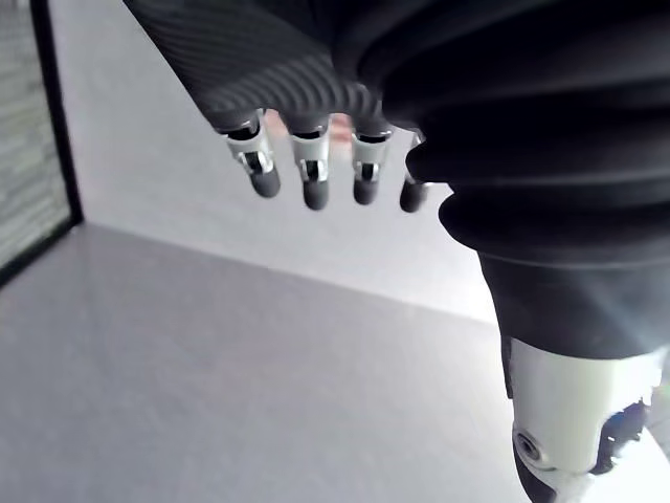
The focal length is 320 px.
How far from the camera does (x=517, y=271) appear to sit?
0.066 meters

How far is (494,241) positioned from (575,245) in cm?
1.3

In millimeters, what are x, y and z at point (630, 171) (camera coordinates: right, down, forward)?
(40, -13, 44)

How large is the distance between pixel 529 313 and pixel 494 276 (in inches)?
0.43

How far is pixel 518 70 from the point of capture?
0.147ft

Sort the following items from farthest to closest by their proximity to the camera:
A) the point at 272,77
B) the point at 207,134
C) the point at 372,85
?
the point at 207,134 > the point at 272,77 > the point at 372,85

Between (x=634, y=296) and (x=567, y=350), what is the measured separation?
0.017 meters

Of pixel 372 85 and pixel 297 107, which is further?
pixel 297 107

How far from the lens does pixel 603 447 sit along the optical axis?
0.082m

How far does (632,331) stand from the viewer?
2.40 inches

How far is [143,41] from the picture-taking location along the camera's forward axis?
0.879 meters

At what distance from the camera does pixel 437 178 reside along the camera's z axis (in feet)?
0.211

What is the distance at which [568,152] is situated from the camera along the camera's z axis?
46 millimetres

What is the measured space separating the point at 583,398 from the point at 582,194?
0.170 feet

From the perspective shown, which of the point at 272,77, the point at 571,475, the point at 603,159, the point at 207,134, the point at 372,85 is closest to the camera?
the point at 603,159

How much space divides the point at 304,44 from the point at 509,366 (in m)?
0.120

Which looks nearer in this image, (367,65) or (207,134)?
(367,65)

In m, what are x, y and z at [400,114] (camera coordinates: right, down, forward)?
(0.011, -0.030, 0.065)

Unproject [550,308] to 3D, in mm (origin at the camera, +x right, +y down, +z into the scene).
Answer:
(42, 9, 66)

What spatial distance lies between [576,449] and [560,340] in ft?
0.123

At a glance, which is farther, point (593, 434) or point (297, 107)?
point (297, 107)

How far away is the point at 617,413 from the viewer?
0.247 ft

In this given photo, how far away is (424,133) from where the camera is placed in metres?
0.065
